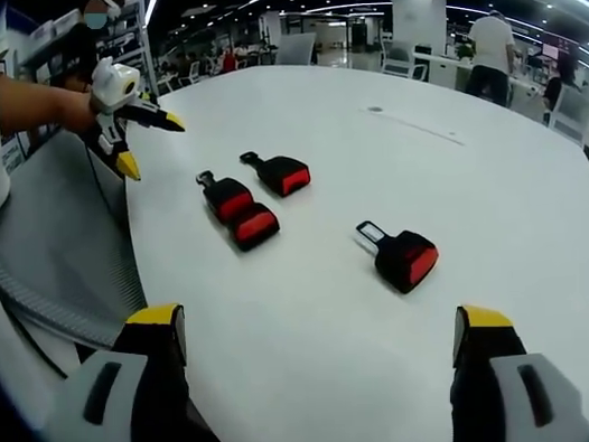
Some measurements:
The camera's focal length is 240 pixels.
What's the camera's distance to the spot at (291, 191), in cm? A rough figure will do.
Around 34 cm

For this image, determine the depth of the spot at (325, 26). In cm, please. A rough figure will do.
Around 408 cm

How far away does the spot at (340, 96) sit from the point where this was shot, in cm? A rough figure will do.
Around 73 cm

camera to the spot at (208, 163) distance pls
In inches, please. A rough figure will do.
Around 18 in

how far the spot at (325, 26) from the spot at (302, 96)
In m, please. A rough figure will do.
Around 5.30 m

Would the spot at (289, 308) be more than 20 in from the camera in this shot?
No

